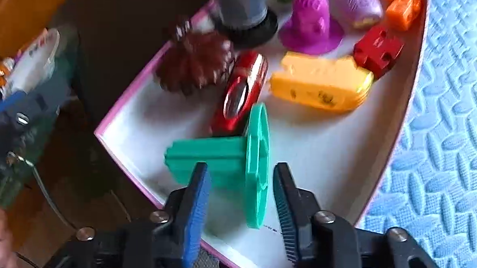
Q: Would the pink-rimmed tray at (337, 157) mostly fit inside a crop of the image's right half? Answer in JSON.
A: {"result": "yes"}
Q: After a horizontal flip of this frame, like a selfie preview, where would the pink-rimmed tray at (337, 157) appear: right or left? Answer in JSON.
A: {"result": "left"}
